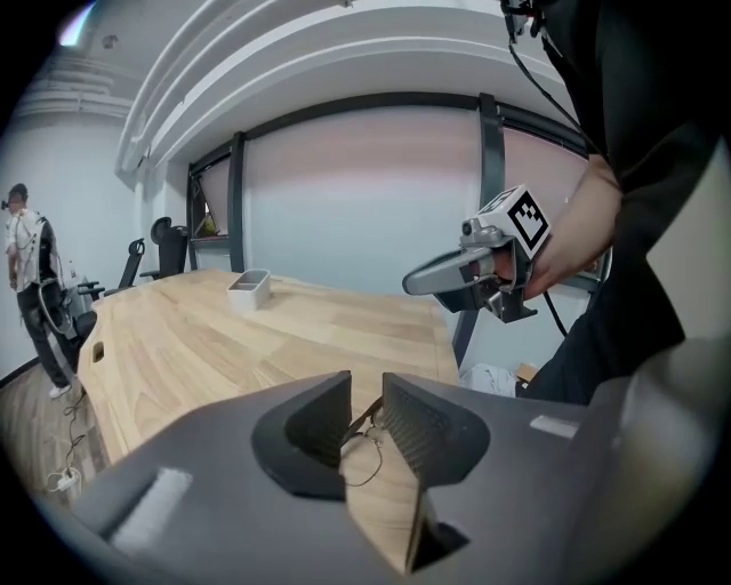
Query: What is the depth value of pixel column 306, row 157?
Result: Approximately 36.6 inches.
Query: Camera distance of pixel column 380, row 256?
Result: Approximately 38.2 inches.
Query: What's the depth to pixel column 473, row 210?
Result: Approximately 29.8 inches.
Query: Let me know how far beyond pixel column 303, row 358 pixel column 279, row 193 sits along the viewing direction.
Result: Approximately 30.6 inches.
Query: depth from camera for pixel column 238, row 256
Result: Approximately 49.1 inches.
